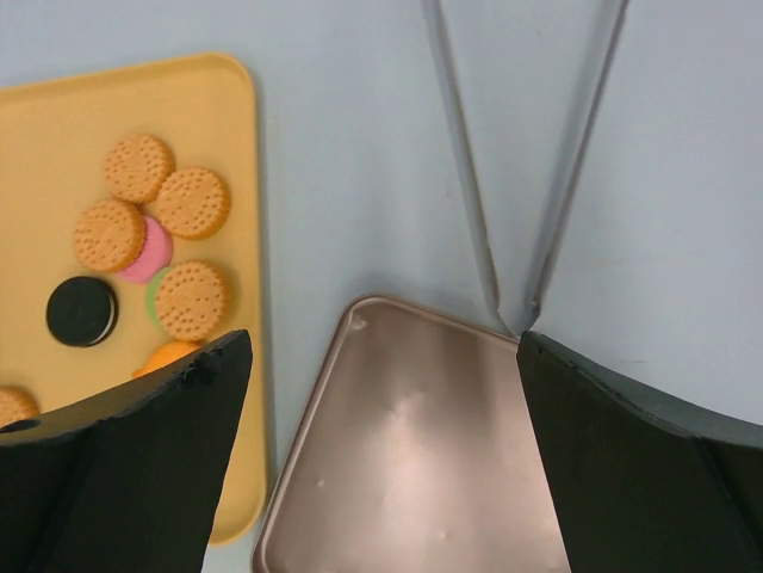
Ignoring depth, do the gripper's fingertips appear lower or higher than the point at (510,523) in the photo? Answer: In the photo, the gripper's fingertips appear higher than the point at (510,523).
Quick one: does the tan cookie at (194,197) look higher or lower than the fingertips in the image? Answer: In the image, the tan cookie at (194,197) appears higher than the fingertips.
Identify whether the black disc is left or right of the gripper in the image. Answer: It's left for the black disc.
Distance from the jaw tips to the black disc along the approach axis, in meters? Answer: 0.093 meters more.
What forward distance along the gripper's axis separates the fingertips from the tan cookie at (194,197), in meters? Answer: It's 0.148 meters.
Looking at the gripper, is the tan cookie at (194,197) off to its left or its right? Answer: Left!
